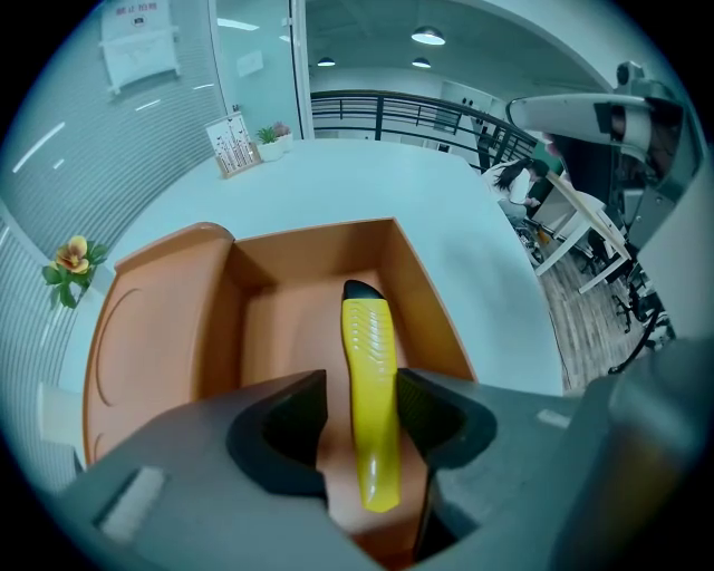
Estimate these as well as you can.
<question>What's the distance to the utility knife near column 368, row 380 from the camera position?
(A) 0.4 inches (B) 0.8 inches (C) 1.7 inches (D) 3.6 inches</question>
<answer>(D)</answer>
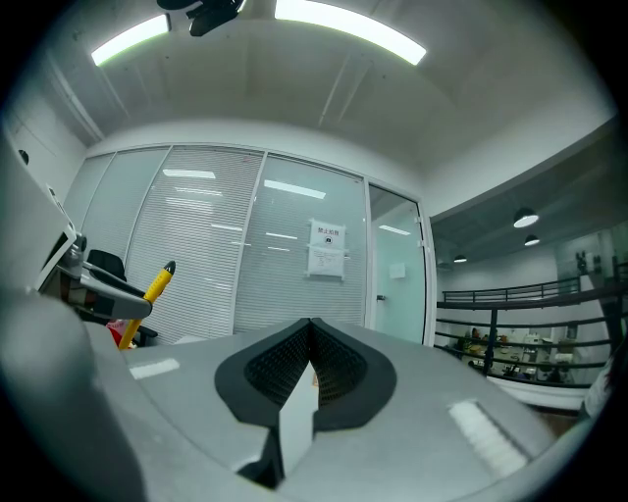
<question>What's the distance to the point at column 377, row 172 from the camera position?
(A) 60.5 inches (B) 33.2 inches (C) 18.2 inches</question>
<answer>(A)</answer>
